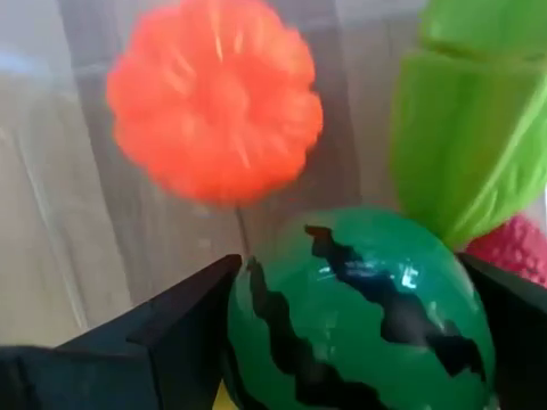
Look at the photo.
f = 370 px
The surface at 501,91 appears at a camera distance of 3 inches.
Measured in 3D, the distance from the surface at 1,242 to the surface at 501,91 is 6 inches.
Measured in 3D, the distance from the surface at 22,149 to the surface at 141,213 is 2 inches.
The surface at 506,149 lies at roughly 3 inches from the camera.
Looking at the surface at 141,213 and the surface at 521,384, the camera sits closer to the surface at 521,384.
